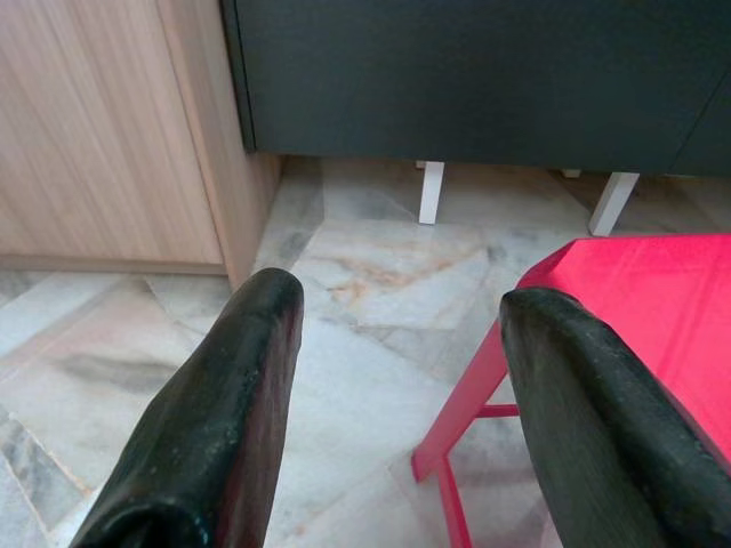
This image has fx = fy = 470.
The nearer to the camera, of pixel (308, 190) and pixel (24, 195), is pixel (24, 195).
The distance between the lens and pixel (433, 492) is 638 mm.
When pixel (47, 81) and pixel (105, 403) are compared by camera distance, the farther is pixel (105, 403).
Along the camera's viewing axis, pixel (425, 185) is 983 mm out.
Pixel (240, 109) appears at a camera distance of 783 mm.
